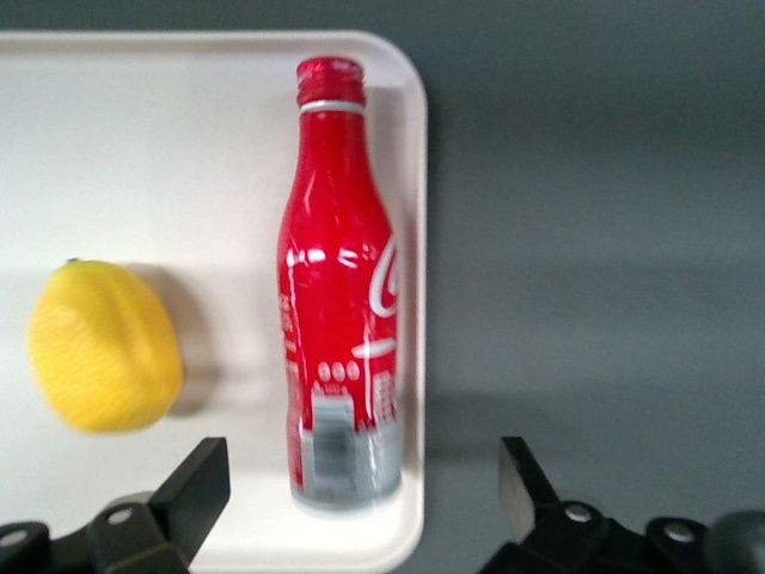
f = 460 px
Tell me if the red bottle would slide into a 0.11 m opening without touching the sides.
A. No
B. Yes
B
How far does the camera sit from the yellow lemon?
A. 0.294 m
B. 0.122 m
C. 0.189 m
C
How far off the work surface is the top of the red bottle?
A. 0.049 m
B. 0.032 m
A
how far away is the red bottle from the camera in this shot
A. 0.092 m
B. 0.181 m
B
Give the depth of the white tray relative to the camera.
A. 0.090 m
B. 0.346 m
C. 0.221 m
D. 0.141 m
C
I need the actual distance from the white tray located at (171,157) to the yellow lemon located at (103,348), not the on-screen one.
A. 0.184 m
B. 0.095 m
B
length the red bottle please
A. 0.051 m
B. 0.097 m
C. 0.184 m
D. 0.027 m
C
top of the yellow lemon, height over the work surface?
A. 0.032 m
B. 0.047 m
B
